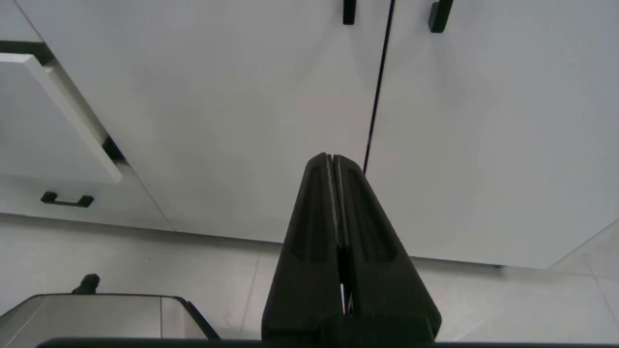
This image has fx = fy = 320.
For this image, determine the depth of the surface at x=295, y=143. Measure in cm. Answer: 42.7 centimeters.
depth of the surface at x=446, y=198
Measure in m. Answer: 0.488 meters.
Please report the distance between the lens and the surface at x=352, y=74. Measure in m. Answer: 0.338 meters.
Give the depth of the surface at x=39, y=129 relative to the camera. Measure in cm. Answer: 45.3 centimeters.
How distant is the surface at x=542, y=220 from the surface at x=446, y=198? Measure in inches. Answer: 6.8 inches.
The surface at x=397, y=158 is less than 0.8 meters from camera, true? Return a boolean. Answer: True
